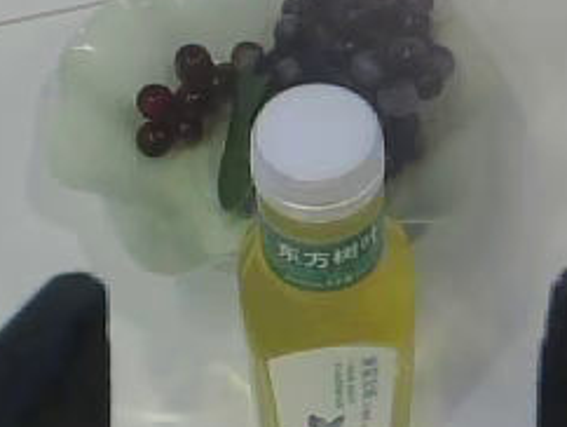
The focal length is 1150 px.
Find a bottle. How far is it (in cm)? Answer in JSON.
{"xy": [326, 261], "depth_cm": 35.9}
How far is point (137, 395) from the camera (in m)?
0.51
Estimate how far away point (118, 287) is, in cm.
54.5
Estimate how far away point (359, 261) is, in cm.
36.5
